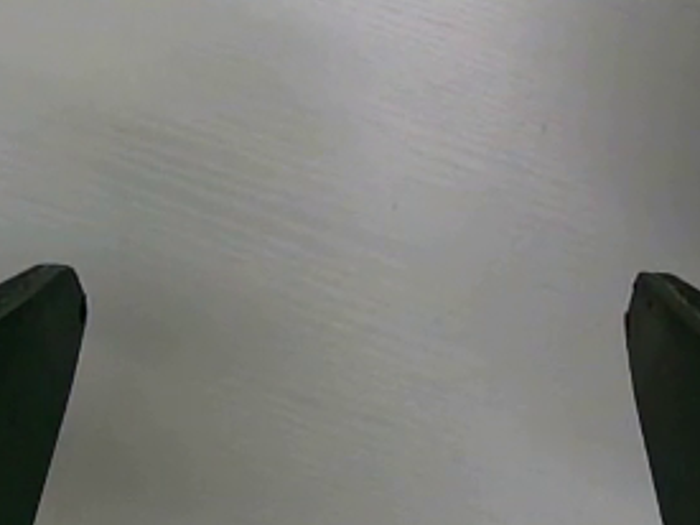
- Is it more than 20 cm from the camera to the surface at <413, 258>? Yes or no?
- Yes
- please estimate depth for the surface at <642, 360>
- Its depth is about 14.3 cm.
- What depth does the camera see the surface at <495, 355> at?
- It's roughly 35.0 cm from the lens.
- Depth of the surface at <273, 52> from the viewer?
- About 31.8 cm.
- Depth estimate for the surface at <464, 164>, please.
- It's about 33.3 cm away.
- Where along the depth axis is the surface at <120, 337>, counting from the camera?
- Maybe 33.5 cm.
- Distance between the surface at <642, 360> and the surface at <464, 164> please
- Estimated: 19.6 cm.
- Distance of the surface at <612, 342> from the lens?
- 35.4 cm from the camera.
